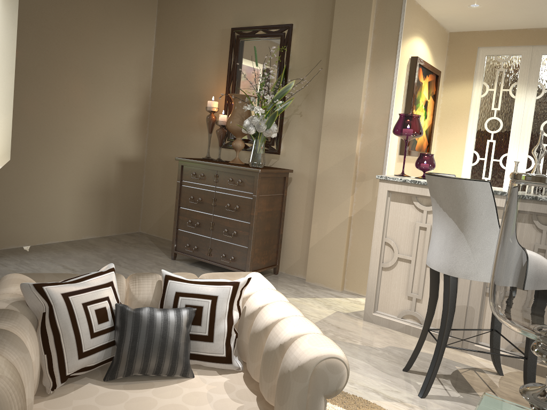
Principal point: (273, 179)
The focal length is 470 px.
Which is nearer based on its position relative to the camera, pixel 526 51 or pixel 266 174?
pixel 266 174

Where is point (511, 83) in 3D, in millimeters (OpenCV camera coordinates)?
(1884, -766, 3745)

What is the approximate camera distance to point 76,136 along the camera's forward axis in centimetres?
394

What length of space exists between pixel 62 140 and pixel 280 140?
1.78 m

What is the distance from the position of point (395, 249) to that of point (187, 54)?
8.53 feet

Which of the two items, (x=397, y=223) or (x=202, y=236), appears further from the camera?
(x=202, y=236)

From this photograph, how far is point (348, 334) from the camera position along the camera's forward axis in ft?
8.48

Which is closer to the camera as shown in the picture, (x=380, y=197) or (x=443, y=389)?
(x=443, y=389)

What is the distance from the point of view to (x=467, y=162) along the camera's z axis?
3933mm

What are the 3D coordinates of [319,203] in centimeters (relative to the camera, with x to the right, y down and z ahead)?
(33, 17, 342)

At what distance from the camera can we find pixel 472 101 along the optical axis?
3905 millimetres

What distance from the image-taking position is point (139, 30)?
170 inches

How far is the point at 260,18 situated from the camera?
377 cm

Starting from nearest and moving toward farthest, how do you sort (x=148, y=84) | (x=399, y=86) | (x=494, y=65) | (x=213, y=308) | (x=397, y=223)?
(x=213, y=308), (x=397, y=223), (x=399, y=86), (x=494, y=65), (x=148, y=84)

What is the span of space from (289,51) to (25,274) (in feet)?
8.75

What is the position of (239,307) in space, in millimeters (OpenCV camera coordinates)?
(-103, 382, 1411)

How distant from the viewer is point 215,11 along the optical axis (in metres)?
4.05

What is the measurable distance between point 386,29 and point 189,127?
1922 millimetres

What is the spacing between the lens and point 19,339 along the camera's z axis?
3.36 ft

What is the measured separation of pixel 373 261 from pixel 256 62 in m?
1.58

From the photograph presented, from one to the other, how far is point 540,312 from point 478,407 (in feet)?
27.1

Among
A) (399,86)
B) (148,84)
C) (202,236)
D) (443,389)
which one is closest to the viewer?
(443,389)

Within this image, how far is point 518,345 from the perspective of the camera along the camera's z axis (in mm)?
2370
